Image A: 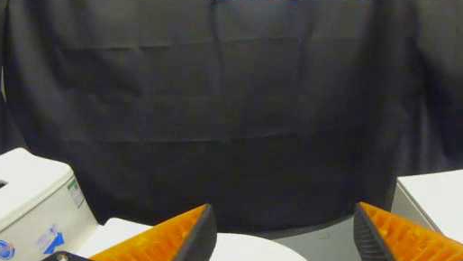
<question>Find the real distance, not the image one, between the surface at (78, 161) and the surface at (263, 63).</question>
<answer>Just about 0.896 m.</answer>
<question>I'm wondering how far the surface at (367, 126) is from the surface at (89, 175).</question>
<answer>1.212 m</answer>
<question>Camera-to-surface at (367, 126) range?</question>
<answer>1.174 m from the camera.</answer>
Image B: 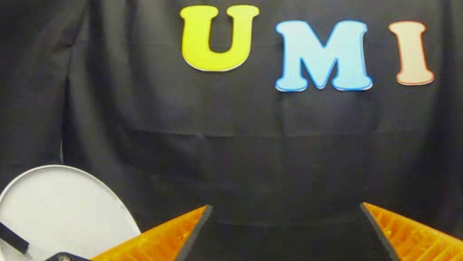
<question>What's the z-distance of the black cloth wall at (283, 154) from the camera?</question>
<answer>The depth is 1.086 m.</answer>
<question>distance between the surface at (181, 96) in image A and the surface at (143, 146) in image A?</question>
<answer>It comes to 0.269 m.</answer>
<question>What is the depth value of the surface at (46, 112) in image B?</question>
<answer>Depth: 1.053 m.</answer>
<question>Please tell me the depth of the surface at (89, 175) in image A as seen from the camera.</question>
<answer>Maybe 1.144 m.</answer>
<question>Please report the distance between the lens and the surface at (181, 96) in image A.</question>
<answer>It's 1.087 m away.</answer>
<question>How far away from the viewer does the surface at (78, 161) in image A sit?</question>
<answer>About 1.125 m.</answer>
